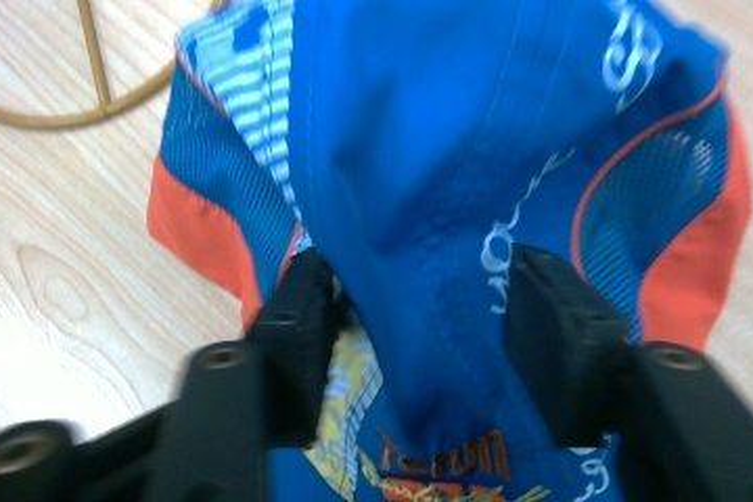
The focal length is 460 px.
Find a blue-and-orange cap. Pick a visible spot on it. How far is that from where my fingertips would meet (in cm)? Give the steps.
Where the fingertips would meet: pixel (420, 277), depth ≈ 11.2 cm
Blue-and-orange cap: pixel (408, 134), depth ≈ 8.5 cm
Ahead = object depth - fingertip depth = 8.5 - 11.2 = -2.7 cm
Right of the fingertips ≈ -0.4 cm
Down from the fingertips ≈ -2.8 cm
Straight-line distance = sqrt(ahead^2 + right^2 + down^2) = sqrt((-2.7)^2 + (-0.4)^2 + (-2.8)^2) = 3.9 cm
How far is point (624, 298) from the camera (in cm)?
11.5
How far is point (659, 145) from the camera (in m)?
0.110
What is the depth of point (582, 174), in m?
0.090
